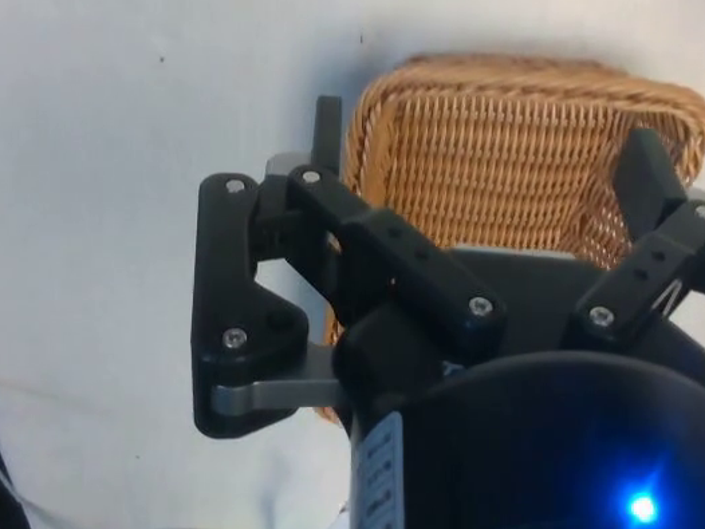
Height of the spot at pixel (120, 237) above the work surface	0 cm
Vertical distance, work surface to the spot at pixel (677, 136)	5 cm
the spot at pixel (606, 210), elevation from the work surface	3 cm
